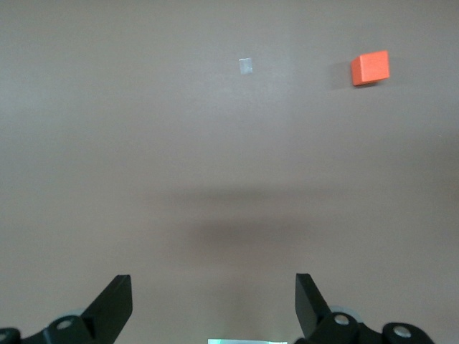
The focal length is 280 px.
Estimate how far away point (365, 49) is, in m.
0.544
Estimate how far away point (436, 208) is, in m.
0.590
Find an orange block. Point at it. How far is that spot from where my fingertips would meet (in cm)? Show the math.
Where the fingertips would meet: pixel (214, 280), depth ≈ 16.4 cm
Orange block: pixel (370, 67), depth ≈ 50.8 cm
Ahead = object depth − fingertip depth = 50.8 − 16.4 = 34.4 cm
Right of the fingertips ≈ 26.6 cm
Down from the fingertips ≈ -26.0 cm
Straight-line distance = √(ahead² + right² + down²) = √(34.4² + 26.6² + (-26.0)²) = 50.7 cm
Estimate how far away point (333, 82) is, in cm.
55.9
